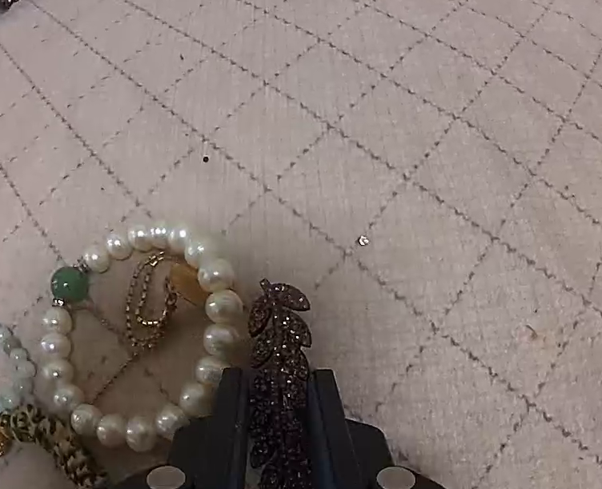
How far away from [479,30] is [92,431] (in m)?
0.215

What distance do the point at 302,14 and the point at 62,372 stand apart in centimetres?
18.0

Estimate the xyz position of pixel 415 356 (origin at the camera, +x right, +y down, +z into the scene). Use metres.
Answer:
(0.031, 0.030, 0.129)

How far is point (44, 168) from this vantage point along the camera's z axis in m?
0.178

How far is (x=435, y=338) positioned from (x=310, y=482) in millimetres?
52

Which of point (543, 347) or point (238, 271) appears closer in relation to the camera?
point (543, 347)

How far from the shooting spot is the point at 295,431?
11.1cm

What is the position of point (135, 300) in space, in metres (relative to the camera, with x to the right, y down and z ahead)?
(-0.051, 0.017, 0.146)

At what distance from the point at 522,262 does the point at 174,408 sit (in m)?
0.110

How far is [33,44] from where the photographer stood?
0.755 ft

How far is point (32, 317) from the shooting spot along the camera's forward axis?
14.6 cm

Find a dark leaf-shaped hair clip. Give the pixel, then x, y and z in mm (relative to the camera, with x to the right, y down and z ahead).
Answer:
[281, 393], at (-4, 36, 114)

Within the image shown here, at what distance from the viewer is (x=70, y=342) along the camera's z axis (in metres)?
0.140

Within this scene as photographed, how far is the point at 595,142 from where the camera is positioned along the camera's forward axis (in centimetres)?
15.9

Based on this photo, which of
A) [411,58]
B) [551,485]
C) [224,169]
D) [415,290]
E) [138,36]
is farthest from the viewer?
[138,36]

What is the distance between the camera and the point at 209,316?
13.3 cm

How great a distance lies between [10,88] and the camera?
21.1 cm

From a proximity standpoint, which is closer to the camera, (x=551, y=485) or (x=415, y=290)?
(x=551, y=485)
